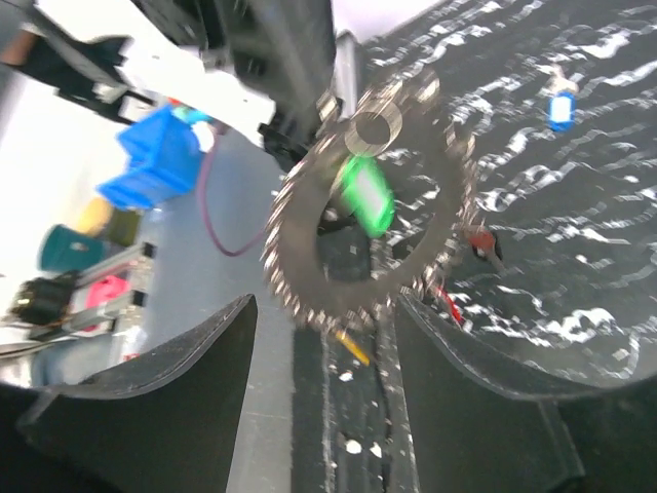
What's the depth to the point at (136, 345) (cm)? The camera is separated from the point at (136, 345) by 76.0 cm.
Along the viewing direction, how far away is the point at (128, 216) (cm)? Relative to the camera, the point at (128, 216) sits at a depth of 224.4 cm.
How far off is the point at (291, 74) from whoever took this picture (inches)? Relative to the camera, the point at (291, 74) sits at a depth of 6.8 in.
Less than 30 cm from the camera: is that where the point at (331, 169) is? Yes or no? yes
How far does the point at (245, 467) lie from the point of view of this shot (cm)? Seen from the camera, the point at (245, 467) lies at a depth of 50.7 cm.
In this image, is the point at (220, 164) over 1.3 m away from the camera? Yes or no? no
